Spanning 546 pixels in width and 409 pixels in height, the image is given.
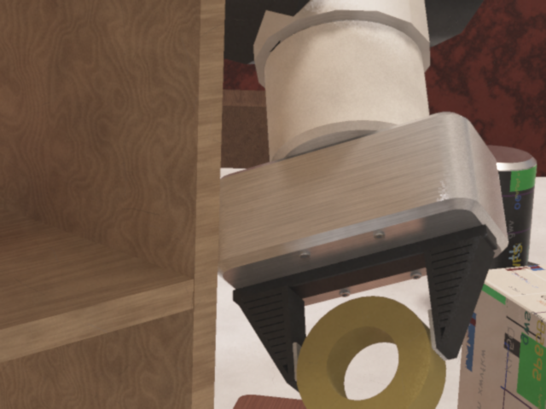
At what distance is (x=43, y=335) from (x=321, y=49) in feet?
0.669

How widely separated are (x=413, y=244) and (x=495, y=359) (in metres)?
0.161

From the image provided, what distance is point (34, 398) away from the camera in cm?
66.8

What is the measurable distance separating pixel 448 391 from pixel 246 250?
397mm

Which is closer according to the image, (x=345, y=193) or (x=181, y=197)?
(x=181, y=197)

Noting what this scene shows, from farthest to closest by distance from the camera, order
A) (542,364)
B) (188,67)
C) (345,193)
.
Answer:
(542,364)
(345,193)
(188,67)

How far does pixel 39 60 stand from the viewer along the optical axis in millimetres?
623

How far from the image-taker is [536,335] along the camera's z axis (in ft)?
2.410

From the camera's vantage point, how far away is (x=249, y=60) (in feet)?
2.318

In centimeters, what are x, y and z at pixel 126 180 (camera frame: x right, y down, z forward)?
(-5.8, -1.0, 59.5)

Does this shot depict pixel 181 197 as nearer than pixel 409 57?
Yes

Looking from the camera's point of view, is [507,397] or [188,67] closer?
[188,67]

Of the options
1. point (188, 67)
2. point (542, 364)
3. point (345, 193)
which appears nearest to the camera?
point (188, 67)

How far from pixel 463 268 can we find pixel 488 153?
0.204ft

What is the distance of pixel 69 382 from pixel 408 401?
148 millimetres

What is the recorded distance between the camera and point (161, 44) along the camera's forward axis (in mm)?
567

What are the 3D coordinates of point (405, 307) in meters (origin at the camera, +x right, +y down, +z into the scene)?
(0.055, 0.042, 0.622)

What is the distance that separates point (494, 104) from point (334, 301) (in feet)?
9.420

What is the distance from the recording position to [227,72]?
3639 millimetres

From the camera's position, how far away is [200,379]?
590 millimetres

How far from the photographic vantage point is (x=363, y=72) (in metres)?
0.657

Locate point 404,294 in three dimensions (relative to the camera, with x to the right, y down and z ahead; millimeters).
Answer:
(104, 71, 1197)

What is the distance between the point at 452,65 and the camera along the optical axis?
3892 mm
